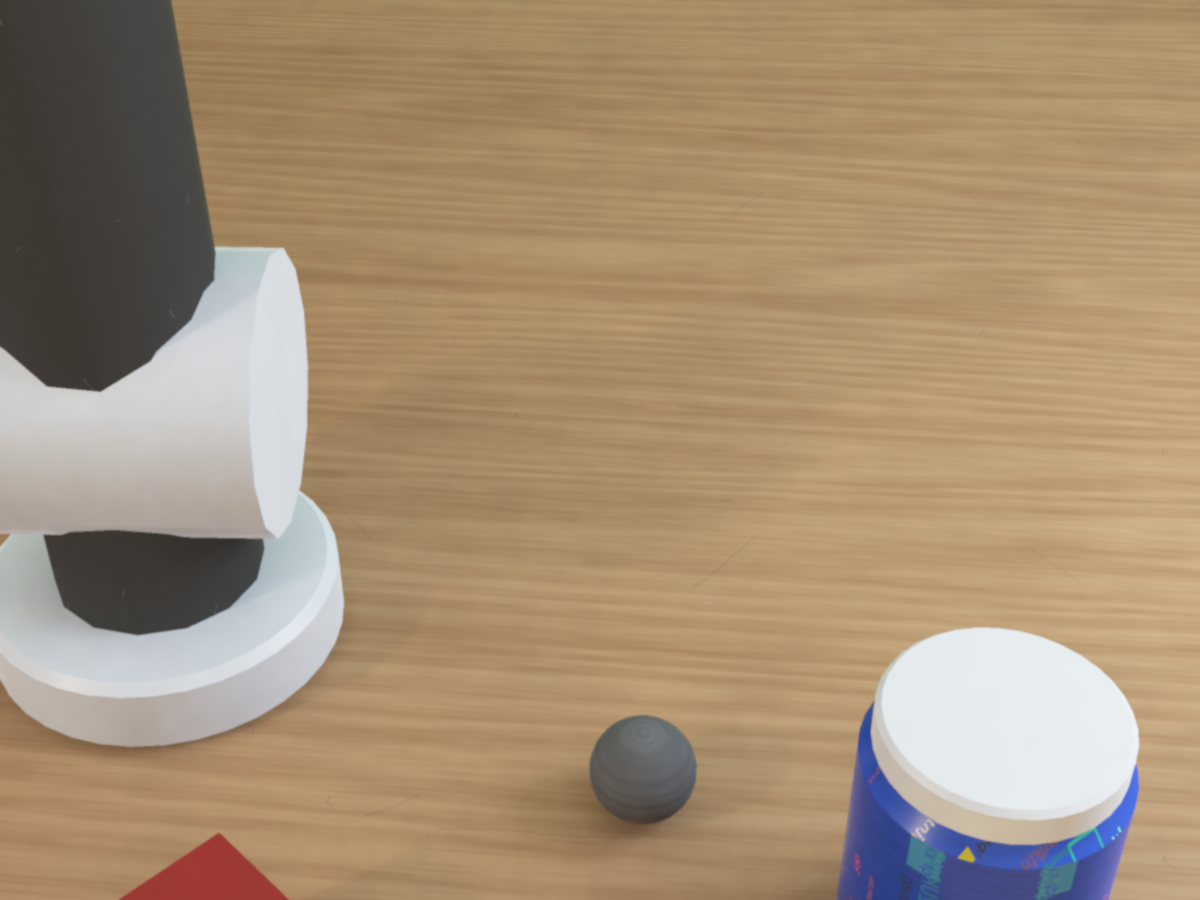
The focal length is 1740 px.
### What's the depth to the ball near (643,769)? (Unit: inches)
about 24.5 in

### What's the depth to the jar near (990,775)? (Unit: inches)
about 20.1 in

### Guess how far pixel (977,637) is from the lens. (Unit: inches)
about 21.9 in

### Can you tell how far pixel (107,715) is from the camera? (Unit: inches)
about 26.1 in

### Distance of pixel (946,557) from the lens? (Unit: inches)
about 30.2 in

### Pixel (751,203) is how far from the camera? (Unit: inches)
about 39.8 in

